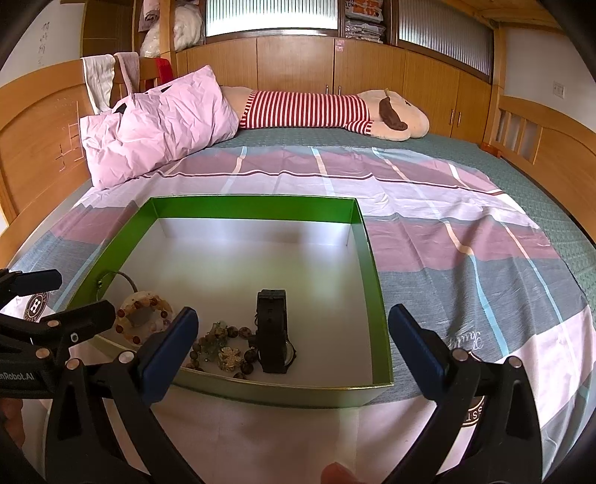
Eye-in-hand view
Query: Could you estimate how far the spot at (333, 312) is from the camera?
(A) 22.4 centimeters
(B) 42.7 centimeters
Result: (A)
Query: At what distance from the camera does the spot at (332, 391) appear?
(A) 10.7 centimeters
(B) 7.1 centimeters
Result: (A)
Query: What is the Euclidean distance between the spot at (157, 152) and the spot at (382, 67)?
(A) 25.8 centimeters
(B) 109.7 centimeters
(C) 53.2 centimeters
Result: (B)
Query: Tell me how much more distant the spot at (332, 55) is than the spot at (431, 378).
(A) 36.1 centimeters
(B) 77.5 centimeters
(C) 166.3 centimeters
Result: (B)
